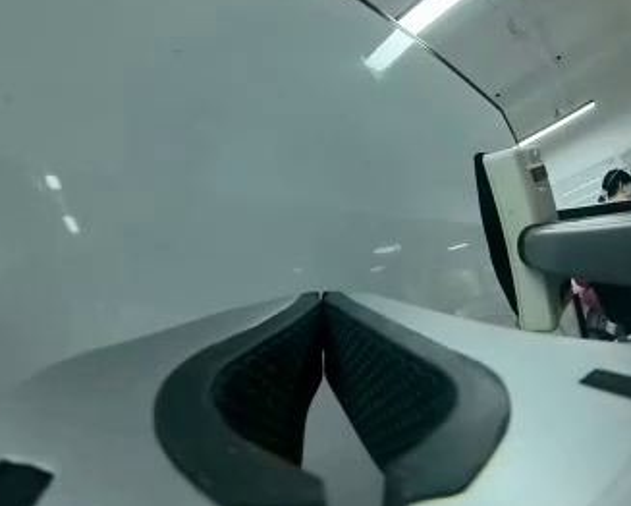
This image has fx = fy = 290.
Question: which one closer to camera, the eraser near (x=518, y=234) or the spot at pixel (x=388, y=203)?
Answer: The closer one is the eraser near (x=518, y=234).

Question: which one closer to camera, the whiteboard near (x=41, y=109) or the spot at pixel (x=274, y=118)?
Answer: The closer one is the whiteboard near (x=41, y=109).

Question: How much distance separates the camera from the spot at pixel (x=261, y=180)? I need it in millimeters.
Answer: Its depth is about 181 millimeters.

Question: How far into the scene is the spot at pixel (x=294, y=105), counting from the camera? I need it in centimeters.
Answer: Close to 21.3 centimeters.

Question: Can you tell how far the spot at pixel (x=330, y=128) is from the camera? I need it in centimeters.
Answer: Close to 23.3 centimeters.

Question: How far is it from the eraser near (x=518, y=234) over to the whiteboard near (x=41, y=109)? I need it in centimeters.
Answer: It's about 26.6 centimeters.

